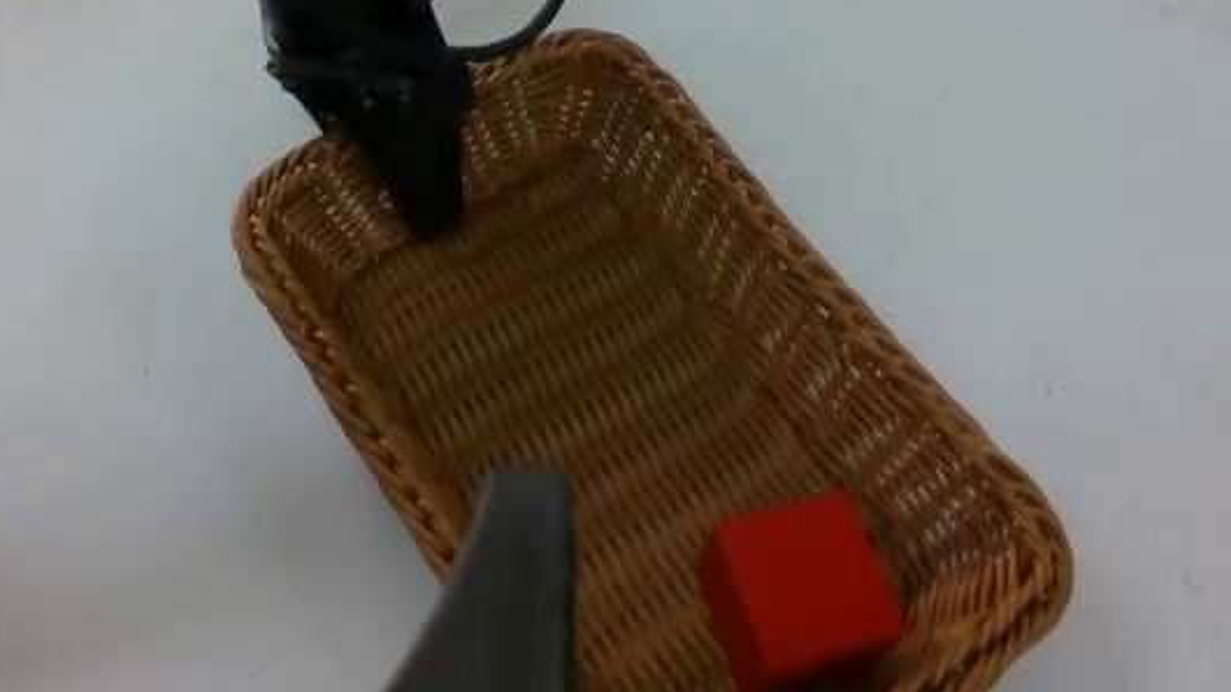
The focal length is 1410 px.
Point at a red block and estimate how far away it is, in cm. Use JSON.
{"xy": [797, 590], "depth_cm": 45.2}
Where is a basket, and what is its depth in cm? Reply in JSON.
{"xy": [625, 323], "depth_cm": 57.5}
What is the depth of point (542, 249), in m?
0.597
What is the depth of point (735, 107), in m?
0.663
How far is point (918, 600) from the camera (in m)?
0.500
